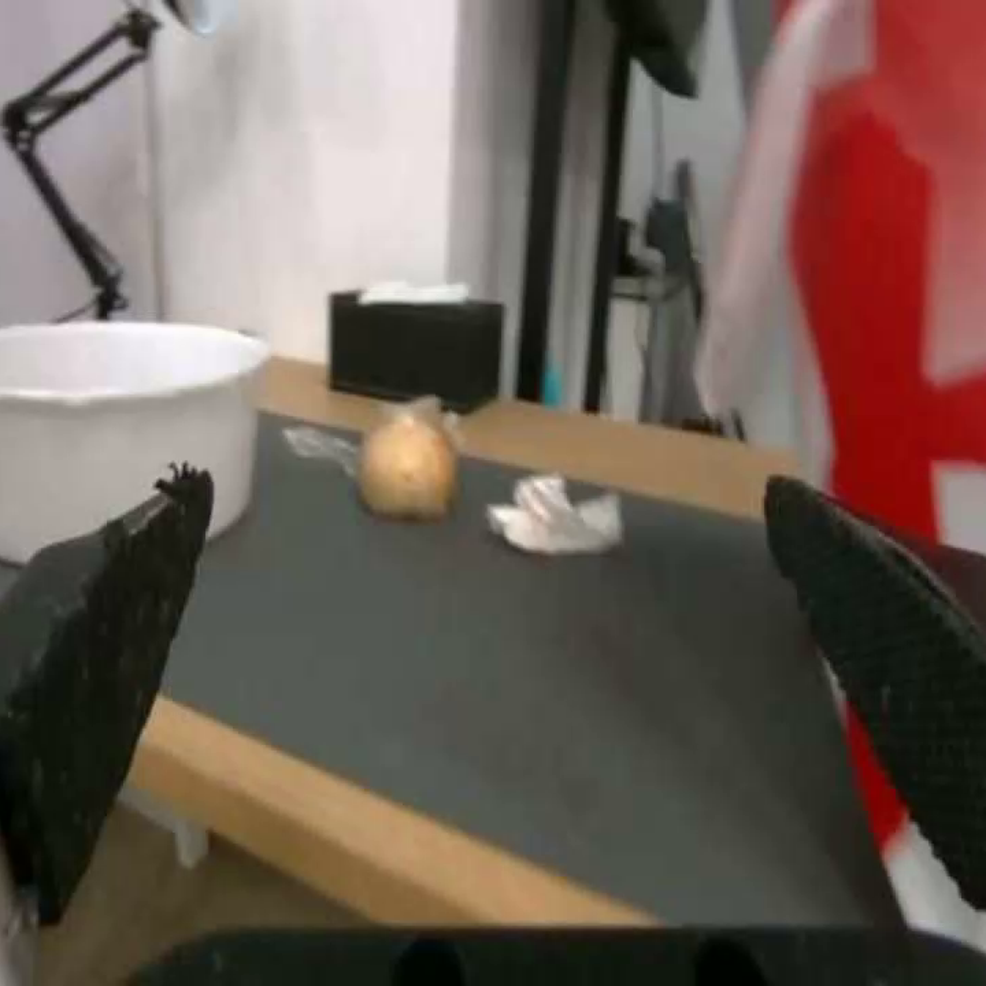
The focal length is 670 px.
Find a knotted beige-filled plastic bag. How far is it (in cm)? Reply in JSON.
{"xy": [407, 463], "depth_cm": 51.7}
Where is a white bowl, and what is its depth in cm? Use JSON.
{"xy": [86, 412], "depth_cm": 38.0}
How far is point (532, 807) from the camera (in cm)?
27.8
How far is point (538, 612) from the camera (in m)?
0.415
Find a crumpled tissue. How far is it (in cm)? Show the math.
Position in the image: (555, 518)
Opposite edges: (486, 514), (621, 514)
Apparent span = 621 - 486 = 135 px
Physical span: about 10.5 cm
Distance from the camera = focal length * physical span / apparent span = 670 * 10.5 / 135 = 52.1 cm
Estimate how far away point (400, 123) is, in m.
0.934
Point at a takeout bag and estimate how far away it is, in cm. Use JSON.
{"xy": [956, 275], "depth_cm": 20.1}
